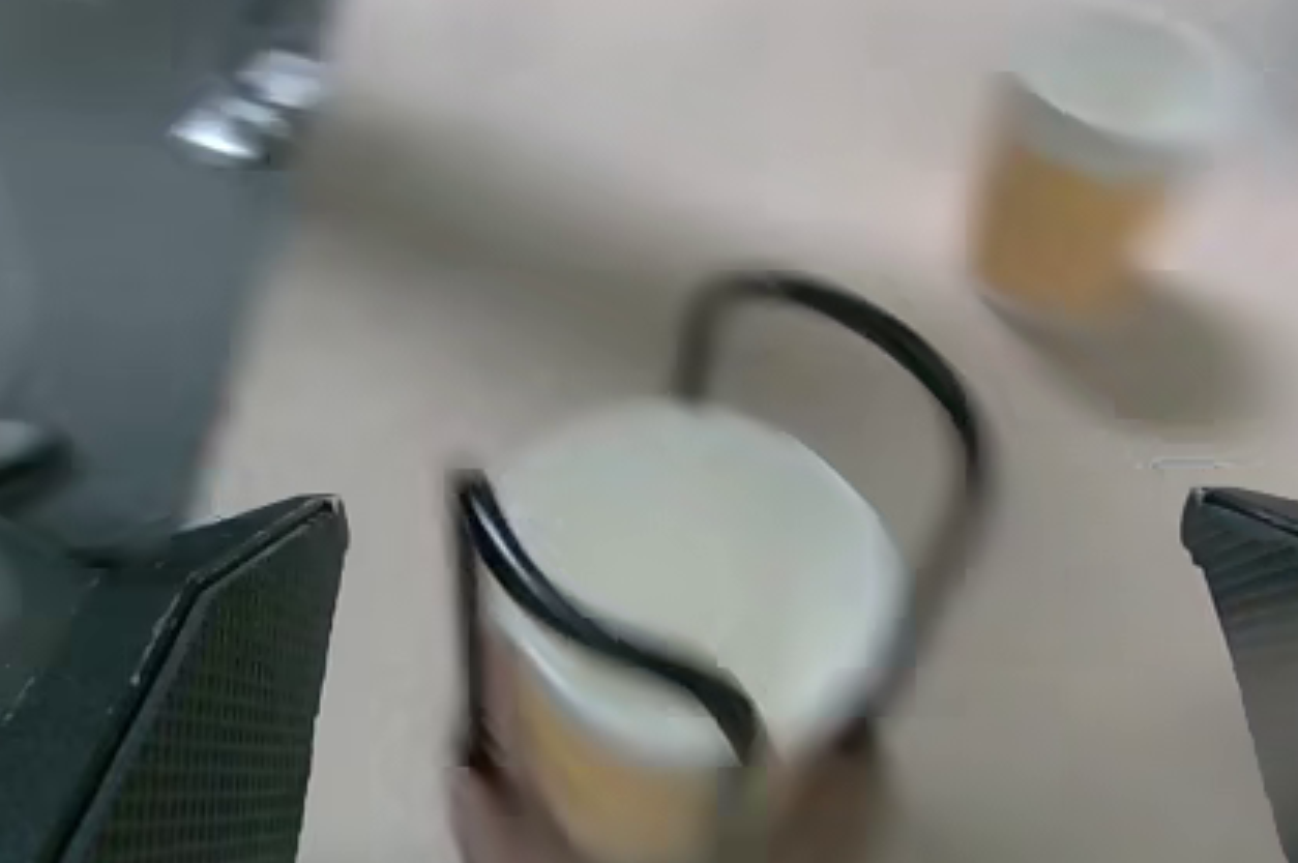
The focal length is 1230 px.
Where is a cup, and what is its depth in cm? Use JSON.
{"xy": [1079, 203], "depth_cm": 36.2}
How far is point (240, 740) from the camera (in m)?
0.08
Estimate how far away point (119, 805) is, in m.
0.06
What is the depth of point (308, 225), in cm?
40.8
